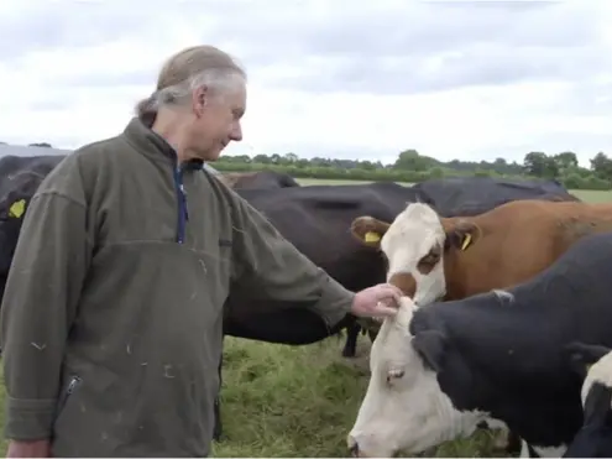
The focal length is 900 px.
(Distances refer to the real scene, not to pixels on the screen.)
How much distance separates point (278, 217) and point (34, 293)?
154 inches

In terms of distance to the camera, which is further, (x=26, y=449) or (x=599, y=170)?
(x=599, y=170)

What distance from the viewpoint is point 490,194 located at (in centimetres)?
777

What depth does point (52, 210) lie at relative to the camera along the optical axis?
2.27 meters

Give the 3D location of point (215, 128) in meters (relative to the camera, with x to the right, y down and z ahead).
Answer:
(-0.25, -0.29, 2.52)

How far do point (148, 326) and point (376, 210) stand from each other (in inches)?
163

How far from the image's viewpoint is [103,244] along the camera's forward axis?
2.34 meters

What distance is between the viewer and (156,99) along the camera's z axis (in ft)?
8.35

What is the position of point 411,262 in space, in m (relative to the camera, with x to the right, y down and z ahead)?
(0.61, 0.20, 5.24)

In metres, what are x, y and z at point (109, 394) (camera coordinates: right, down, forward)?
(-0.52, 0.43, 2.36)

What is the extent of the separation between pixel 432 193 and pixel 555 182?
39.9 inches

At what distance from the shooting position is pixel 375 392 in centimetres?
382

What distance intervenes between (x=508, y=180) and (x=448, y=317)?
14.6ft

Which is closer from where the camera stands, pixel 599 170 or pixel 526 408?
pixel 526 408

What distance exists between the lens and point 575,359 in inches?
137

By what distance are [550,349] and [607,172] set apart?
2.31 metres

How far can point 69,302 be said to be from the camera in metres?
2.33

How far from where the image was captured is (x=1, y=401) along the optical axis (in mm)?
5957

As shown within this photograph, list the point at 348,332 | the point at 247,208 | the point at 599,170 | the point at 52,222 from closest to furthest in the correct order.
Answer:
the point at 52,222
the point at 247,208
the point at 599,170
the point at 348,332

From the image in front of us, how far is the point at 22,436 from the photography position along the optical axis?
2268mm

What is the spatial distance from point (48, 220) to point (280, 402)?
3979 mm

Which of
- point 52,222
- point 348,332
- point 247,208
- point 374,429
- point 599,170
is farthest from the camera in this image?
point 348,332

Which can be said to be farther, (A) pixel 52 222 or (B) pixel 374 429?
(B) pixel 374 429
